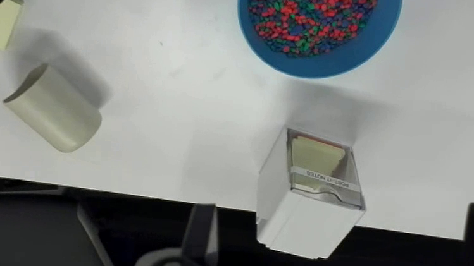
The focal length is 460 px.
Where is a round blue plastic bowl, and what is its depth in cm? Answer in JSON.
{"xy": [316, 66], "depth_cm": 57.9}
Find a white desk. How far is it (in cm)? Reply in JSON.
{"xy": [164, 118], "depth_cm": 68.3}
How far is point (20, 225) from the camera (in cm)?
120.8
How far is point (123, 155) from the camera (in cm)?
73.5
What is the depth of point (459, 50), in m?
0.597
